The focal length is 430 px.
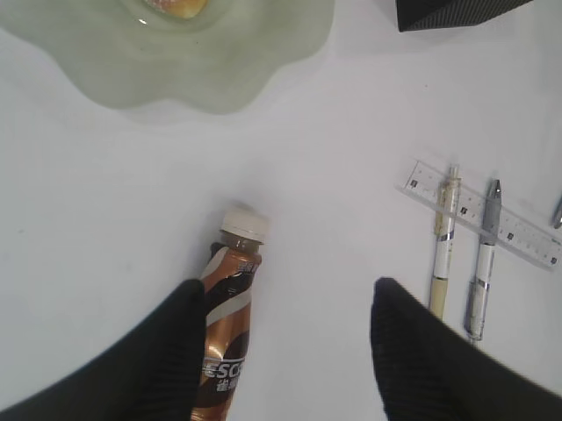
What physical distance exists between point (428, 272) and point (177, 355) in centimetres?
31.3

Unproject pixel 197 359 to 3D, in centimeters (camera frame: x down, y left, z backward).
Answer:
(4.1, 2.1, -10.9)

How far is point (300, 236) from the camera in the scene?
34.2 cm

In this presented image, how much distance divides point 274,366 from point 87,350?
14.1 cm

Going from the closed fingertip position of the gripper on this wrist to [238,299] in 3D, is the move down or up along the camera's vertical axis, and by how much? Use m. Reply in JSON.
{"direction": "down", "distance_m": 0.038}

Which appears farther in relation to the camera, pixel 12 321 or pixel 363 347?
pixel 363 347

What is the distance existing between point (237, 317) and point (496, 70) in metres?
0.290

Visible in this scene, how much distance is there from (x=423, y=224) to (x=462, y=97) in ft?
0.361

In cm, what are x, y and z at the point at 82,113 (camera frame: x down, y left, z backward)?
(-5.8, 13.9, -30.2)

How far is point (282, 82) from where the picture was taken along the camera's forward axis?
32.9 centimetres

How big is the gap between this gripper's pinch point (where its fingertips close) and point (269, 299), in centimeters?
22.6

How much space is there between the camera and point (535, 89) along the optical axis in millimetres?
373

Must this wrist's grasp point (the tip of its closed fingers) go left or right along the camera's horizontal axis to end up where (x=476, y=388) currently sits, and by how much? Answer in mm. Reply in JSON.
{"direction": "right", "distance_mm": 28}

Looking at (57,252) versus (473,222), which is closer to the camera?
(57,252)

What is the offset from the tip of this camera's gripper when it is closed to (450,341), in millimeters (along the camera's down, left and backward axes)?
(-3, -31, 36)

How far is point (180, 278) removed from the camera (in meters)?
0.326

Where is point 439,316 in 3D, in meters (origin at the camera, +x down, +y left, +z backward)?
(0.100, -0.132, -0.364)

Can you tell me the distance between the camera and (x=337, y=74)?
337 mm

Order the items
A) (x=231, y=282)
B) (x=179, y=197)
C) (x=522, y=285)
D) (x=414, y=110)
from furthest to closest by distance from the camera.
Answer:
(x=522, y=285) → (x=414, y=110) → (x=179, y=197) → (x=231, y=282)

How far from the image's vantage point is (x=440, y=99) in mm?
356

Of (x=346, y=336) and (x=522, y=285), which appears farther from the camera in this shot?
(x=522, y=285)

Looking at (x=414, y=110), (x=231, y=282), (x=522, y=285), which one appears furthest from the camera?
(x=522, y=285)

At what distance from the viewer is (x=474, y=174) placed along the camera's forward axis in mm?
368

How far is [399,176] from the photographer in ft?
1.162

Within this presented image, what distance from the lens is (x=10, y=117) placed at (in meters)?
0.293

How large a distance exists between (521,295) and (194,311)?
1.219 ft

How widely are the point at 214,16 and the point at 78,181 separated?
152 millimetres
